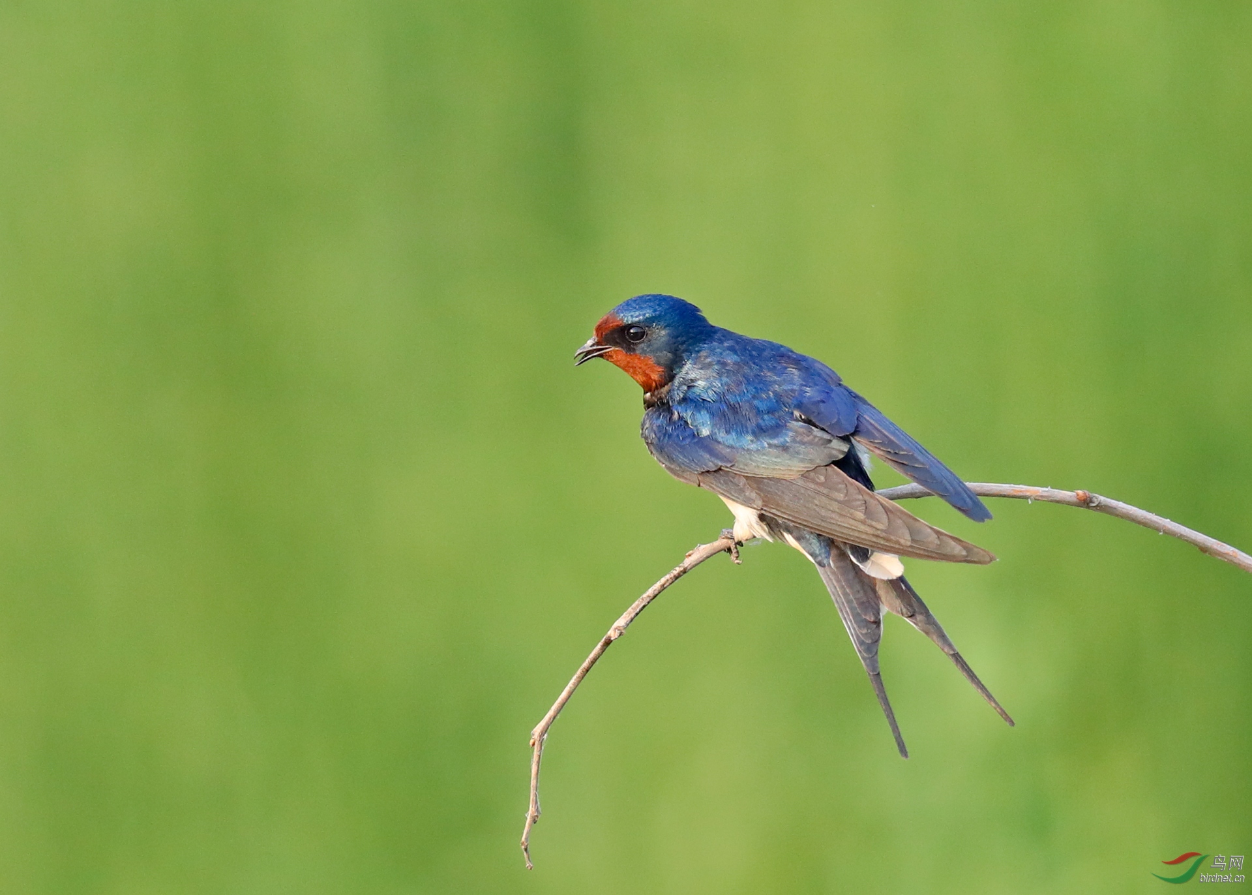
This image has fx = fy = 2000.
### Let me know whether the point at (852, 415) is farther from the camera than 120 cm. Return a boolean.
False

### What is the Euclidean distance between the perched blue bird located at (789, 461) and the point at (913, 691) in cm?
Approx. 22 cm

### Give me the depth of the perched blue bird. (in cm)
Approx. 61 cm

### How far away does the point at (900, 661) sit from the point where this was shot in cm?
Approx. 79 cm

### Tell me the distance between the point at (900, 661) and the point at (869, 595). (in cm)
Approx. 21 cm

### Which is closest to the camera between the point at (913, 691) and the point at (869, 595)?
The point at (869, 595)

